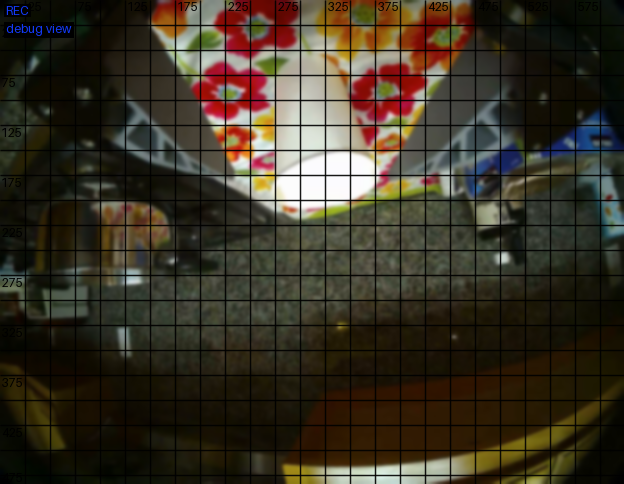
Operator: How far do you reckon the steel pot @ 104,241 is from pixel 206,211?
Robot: 20.4 centimetres
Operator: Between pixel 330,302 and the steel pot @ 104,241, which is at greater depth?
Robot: Pixel 330,302
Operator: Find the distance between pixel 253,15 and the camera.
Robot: 13.4 centimetres
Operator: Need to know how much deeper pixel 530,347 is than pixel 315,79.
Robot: 29.9 centimetres
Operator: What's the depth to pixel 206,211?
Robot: 41.9 centimetres
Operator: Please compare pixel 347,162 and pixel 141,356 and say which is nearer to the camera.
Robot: Pixel 347,162
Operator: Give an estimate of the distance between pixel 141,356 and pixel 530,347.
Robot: 119.4 centimetres
